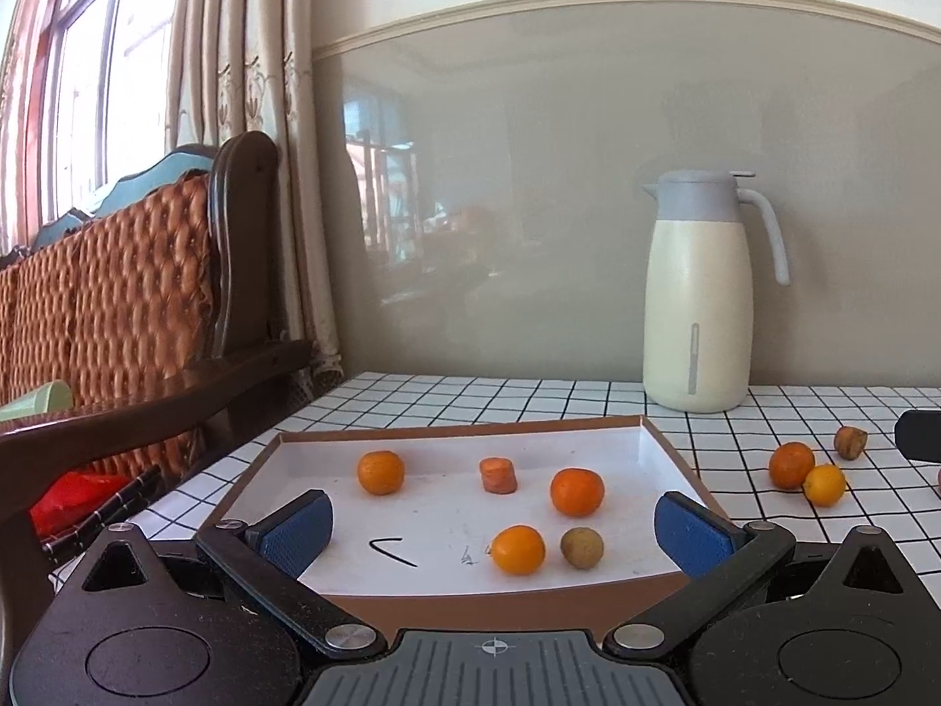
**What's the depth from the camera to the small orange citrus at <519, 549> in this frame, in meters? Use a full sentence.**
The small orange citrus at <519, 549> is at a depth of 0.288 meters.

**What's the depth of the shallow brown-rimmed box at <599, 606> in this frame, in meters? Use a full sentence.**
The shallow brown-rimmed box at <599, 606> is at a depth of 0.223 meters.

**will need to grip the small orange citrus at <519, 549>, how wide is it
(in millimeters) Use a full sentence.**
A gripper closing on the small orange citrus at <519, 549> needs an opening of about 34 millimeters.

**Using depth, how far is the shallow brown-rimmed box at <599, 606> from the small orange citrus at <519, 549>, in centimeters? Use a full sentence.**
The 3D distance between the shallow brown-rimmed box at <599, 606> and the small orange citrus at <519, 549> comes to 7.5 centimeters.

